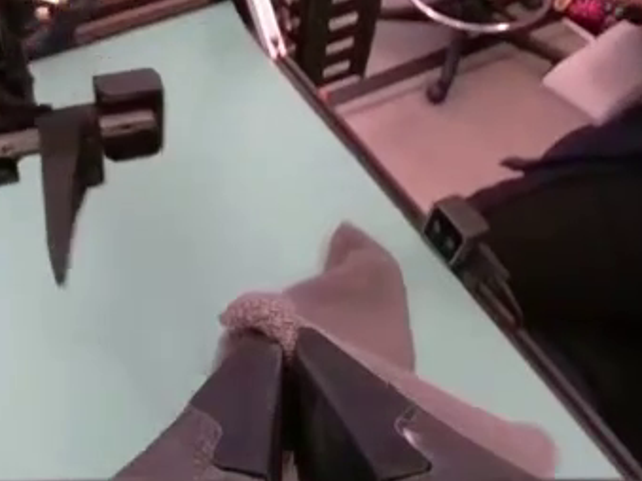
the spot at (103,311) compared to the spot at (332,127), nearer: the spot at (103,311)
greater camera distance (the spot at (572,0), the spot at (612,146)): the spot at (572,0)
the spot at (146,124) compared to the spot at (353,338), nearer: the spot at (146,124)
the spot at (572,0) / the spot at (353,338) distance: 185.2 cm
depth at the spot at (31,375): 46.1 cm
